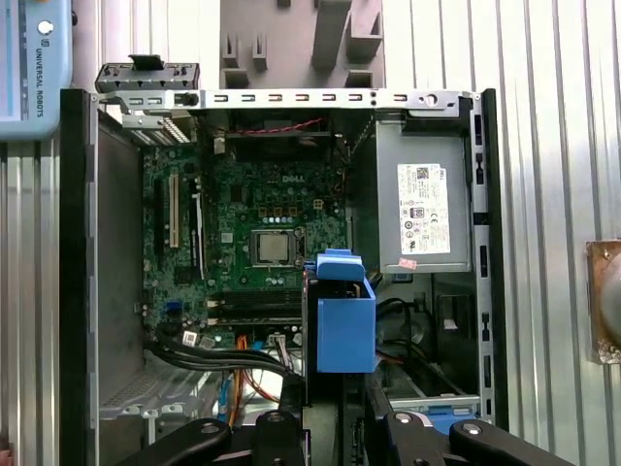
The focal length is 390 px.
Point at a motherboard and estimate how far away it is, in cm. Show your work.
Pixel: (234, 227)
Endpoints: (144, 244), (346, 246)
Size in the image = √((346 − 144)² + (246 − 244)²) = 202 px
True size ≈ 24.0 cm
Distance = focal length × true size ÷ size in the image = 390 × 24.0 ÷ 202 = 46.3 cm
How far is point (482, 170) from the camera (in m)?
0.323
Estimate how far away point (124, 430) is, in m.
0.317
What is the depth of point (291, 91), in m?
0.313
